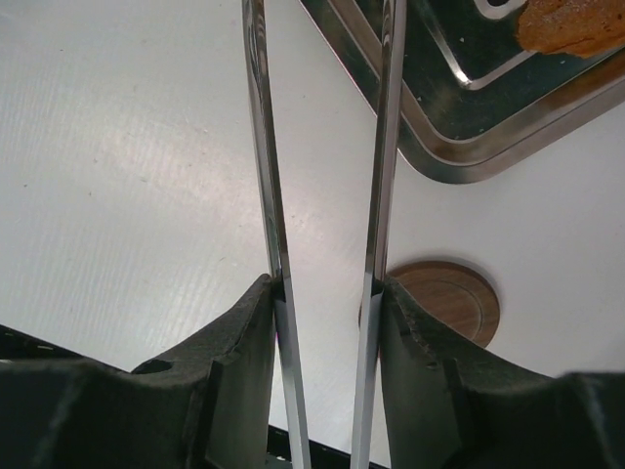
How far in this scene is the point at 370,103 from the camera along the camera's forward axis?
20.2 centimetres

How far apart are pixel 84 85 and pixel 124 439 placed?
0.224m

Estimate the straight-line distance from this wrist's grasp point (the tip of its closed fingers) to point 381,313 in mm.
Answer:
28

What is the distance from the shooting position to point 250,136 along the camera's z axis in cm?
22.5

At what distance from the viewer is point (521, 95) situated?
0.662 feet

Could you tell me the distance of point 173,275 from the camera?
0.275 meters

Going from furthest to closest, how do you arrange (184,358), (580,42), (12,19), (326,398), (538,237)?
(326,398), (538,237), (12,19), (580,42), (184,358)

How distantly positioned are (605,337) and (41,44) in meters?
0.372

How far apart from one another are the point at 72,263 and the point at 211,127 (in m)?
0.136

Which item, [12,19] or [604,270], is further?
[604,270]

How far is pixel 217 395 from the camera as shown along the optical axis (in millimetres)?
61

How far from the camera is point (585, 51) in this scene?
184mm

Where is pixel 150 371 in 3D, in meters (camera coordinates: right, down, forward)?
(-0.026, 0.022, 0.069)

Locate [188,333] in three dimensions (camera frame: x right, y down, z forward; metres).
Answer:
(-0.086, 0.070, 0.300)

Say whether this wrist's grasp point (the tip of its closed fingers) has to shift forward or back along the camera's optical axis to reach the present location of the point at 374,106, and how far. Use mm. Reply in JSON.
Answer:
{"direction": "forward", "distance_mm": 57}

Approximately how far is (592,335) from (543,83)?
176 millimetres

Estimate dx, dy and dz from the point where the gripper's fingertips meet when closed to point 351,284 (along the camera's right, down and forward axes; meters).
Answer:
(0.018, 0.015, 0.117)

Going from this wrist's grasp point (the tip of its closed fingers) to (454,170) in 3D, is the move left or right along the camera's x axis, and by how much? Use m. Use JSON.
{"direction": "right", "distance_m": 0.067}

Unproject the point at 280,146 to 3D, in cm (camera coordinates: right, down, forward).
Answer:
(-1.7, -4.7, 22.6)

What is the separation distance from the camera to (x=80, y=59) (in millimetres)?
213

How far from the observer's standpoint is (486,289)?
253 millimetres

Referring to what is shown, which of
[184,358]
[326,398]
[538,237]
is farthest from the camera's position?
[326,398]

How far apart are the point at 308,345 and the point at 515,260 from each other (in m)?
0.147

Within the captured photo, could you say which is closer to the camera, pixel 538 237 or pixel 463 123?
pixel 463 123

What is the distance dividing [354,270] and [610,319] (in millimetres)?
172

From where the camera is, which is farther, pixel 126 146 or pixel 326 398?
pixel 326 398

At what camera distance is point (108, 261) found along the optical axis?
0.273 meters
